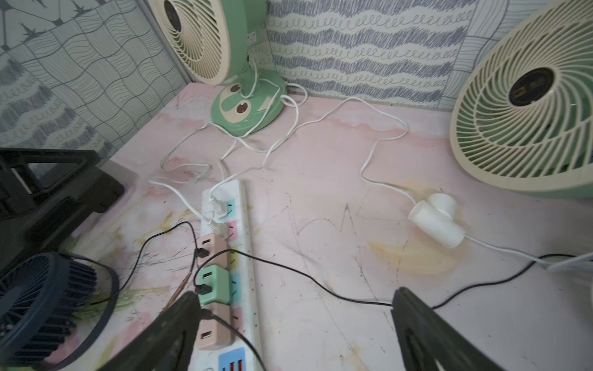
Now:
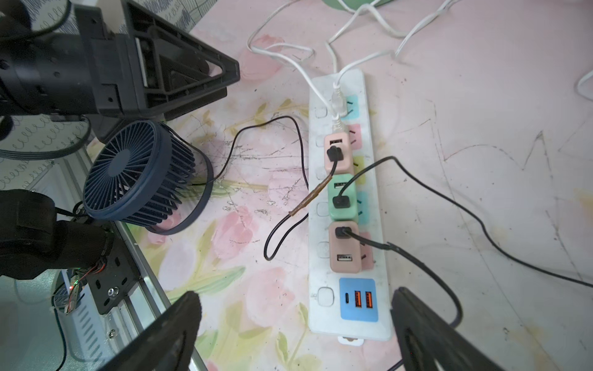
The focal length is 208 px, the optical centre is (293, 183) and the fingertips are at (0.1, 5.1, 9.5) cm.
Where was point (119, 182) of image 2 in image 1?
[2, 323]
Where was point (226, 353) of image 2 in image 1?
out of view
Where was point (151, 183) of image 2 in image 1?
[39, 315]
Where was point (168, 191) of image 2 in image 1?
[61, 318]
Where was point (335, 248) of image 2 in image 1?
[200, 328]
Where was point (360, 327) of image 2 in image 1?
out of view
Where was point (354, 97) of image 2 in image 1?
[232, 200]
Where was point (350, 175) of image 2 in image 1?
[215, 265]
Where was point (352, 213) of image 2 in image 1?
[213, 296]
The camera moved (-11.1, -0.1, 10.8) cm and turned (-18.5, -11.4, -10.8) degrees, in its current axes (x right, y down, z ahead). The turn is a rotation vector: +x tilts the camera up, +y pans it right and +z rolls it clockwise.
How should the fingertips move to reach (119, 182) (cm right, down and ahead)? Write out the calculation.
Same point in image 1: (2, 323)
Lens distortion: small, but non-square pixels can throw off triangulation
Depth: about 24.9 cm
Right of the camera = (x - centre x) * depth / focal length = (119 - 293) * 24.9 / 208 = -20.8 cm
Down from the camera = (y - centre y) * depth / focal length = (182 - 183) * 24.9 / 208 = -0.1 cm
Offset = (right, down, depth) - fingertips = (-20.8, -0.1, 24.9) - (0.1, 5.1, 9.5) = (-20.9, -5.2, 15.4) cm
Between the fingers? no
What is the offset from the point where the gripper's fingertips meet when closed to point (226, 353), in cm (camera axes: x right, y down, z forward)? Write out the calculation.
Same point in image 1: out of view, so can't triangulate
Depth: about 24.7 cm
Right of the camera: about -8.0 cm
Down from the camera: about 18.9 cm
Offset = (right, down, depth) - fingertips = (-8.0, 18.9, 24.7) - (0.1, 5.1, 9.5) = (-8.1, 13.8, 15.2) cm
Between the fingers? no
